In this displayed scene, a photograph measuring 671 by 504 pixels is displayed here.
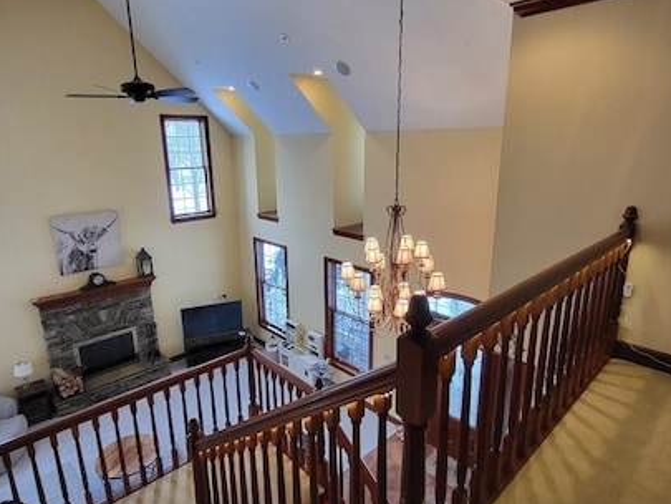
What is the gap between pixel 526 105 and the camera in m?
2.95

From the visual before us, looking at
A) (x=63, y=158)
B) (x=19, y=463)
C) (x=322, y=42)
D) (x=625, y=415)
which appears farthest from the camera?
(x=63, y=158)

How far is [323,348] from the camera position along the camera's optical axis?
747cm

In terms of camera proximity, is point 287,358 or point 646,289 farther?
point 287,358

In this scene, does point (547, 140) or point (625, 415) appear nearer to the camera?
point (625, 415)

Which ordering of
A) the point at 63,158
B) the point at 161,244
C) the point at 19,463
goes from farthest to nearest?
the point at 161,244 → the point at 63,158 → the point at 19,463

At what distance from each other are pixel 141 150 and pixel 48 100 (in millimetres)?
1397

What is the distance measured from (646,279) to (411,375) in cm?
222

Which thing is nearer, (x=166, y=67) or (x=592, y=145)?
(x=592, y=145)

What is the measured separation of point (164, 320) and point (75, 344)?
1.46 metres

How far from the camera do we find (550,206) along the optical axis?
2.98 metres

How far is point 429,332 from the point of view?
129cm

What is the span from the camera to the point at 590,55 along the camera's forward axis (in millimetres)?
2644

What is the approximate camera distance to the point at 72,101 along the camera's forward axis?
661 centimetres

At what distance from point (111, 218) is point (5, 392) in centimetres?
295

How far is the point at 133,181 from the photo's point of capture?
7393mm

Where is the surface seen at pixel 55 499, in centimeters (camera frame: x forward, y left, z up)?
(517, 321, -284)

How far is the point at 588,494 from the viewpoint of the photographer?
6.15ft

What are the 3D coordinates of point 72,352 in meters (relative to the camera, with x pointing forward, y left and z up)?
(7.00, 4.07, -1.55)

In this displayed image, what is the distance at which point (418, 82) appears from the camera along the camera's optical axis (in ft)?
14.8

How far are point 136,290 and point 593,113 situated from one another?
7.03 m

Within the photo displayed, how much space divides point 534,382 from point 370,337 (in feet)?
15.1

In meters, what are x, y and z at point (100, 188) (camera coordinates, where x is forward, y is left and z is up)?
(7.09, 3.66, 0.99)
